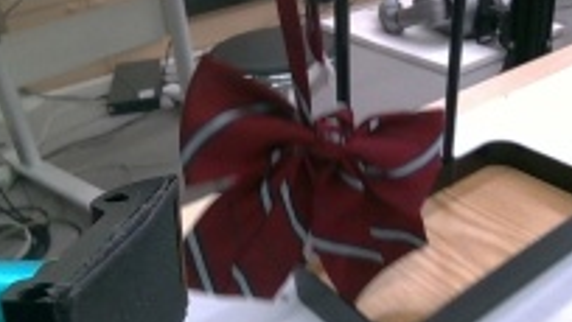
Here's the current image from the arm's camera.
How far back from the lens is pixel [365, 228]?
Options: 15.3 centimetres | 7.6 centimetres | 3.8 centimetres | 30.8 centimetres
30.8 centimetres
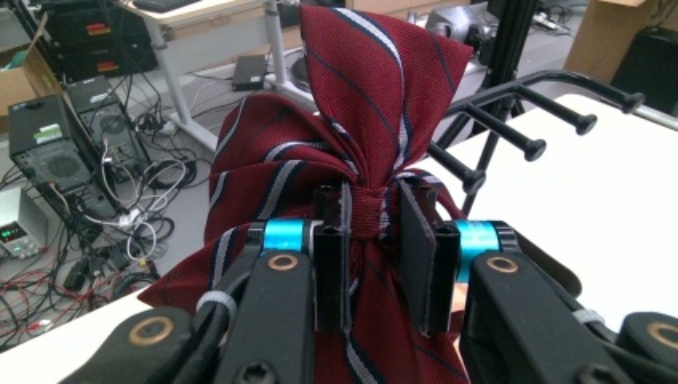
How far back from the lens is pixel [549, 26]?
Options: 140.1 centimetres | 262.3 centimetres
262.3 centimetres
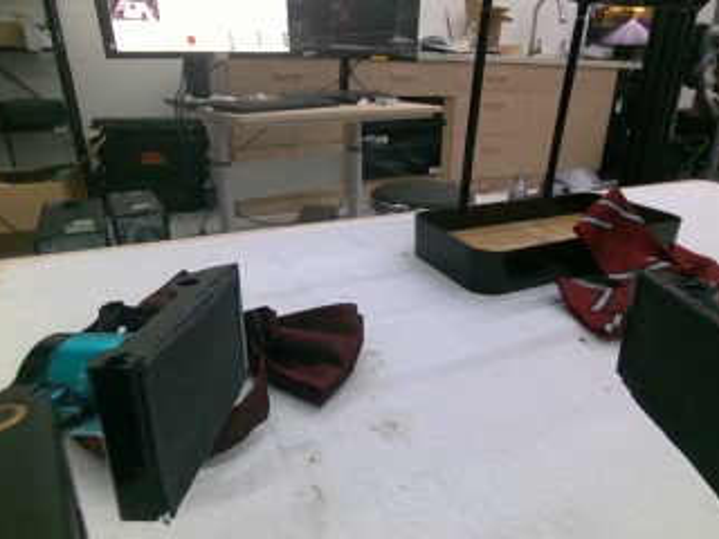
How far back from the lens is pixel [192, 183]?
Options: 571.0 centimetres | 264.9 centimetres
264.9 centimetres
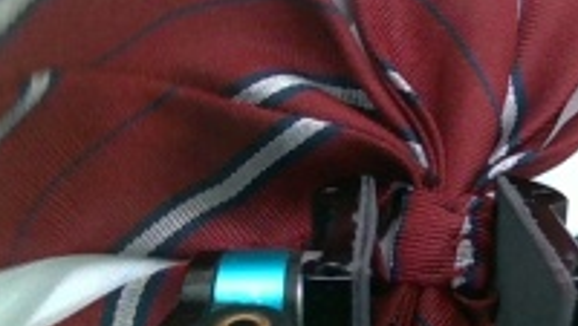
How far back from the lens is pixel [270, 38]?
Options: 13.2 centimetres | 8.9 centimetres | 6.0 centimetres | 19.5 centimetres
8.9 centimetres
